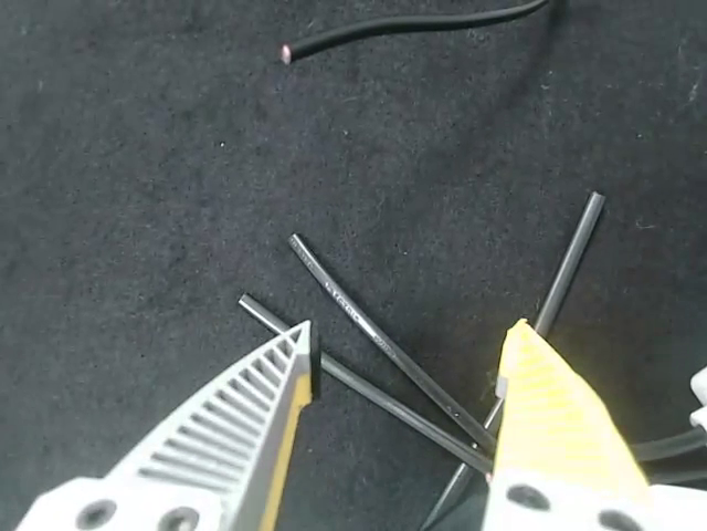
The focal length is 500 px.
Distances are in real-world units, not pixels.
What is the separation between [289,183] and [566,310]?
101 millimetres

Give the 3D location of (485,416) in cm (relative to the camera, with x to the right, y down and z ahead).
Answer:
(4.5, 4.9, 15.8)

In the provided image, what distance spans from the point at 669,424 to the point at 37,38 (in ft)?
0.862

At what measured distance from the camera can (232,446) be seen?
0.285ft

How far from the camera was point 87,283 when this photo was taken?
18.0 centimetres

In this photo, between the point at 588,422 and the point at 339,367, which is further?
the point at 339,367

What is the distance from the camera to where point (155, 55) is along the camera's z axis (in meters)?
0.191

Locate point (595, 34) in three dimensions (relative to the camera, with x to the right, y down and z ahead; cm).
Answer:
(8.9, -7.8, 17.6)

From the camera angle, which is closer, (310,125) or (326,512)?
(326,512)

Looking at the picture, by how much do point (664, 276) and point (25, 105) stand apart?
23.5 cm

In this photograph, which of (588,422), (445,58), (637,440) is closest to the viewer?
(588,422)

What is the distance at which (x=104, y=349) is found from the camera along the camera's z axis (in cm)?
17.5

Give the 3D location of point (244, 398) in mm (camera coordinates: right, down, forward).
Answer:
(-19, 27, 98)

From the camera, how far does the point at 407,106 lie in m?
0.178

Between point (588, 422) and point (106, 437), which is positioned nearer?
point (588, 422)

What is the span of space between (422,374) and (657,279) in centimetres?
8.1

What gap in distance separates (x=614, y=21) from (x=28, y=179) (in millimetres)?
220

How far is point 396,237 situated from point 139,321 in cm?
9.3

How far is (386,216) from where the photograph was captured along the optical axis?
0.172 m

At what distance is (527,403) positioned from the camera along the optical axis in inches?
3.95

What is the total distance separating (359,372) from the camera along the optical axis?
0.539 ft

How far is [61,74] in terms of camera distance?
0.194 metres

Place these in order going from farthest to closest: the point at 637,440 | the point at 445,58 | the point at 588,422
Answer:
the point at 445,58 → the point at 637,440 → the point at 588,422
